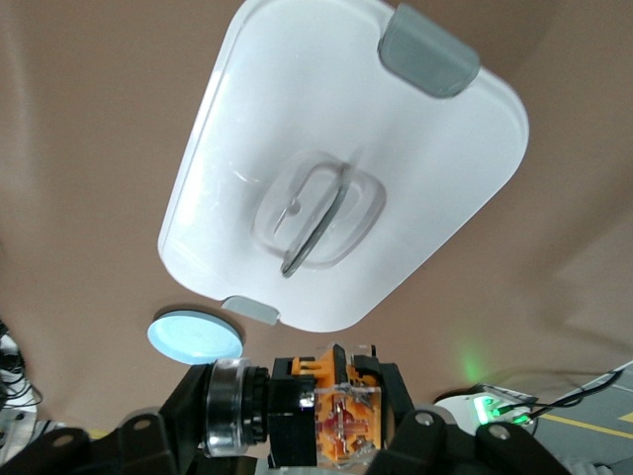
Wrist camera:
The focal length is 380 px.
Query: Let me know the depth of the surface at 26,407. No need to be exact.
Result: 102 cm
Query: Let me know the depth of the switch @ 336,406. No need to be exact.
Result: 13 cm
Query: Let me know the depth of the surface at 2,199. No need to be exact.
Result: 54 cm
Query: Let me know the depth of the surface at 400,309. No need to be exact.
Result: 66 cm
